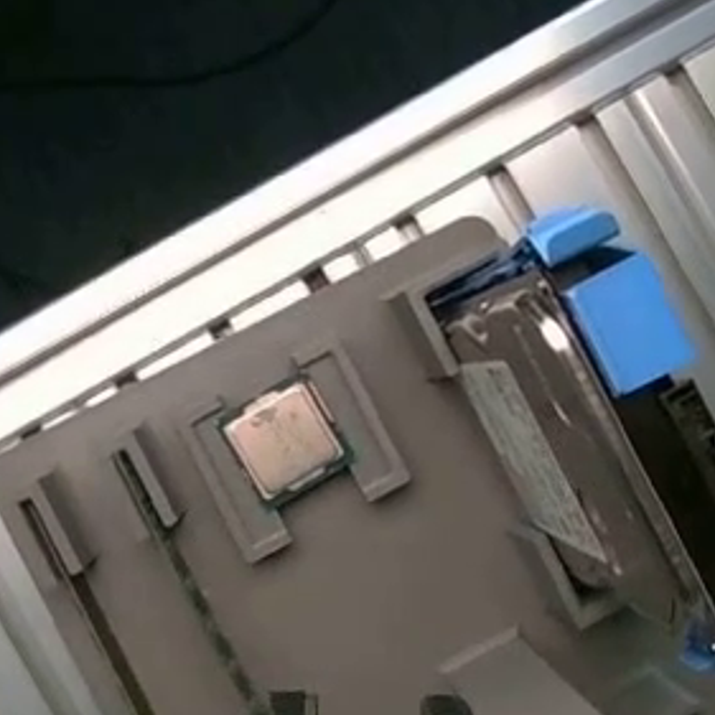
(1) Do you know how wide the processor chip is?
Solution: approx. 3.6cm
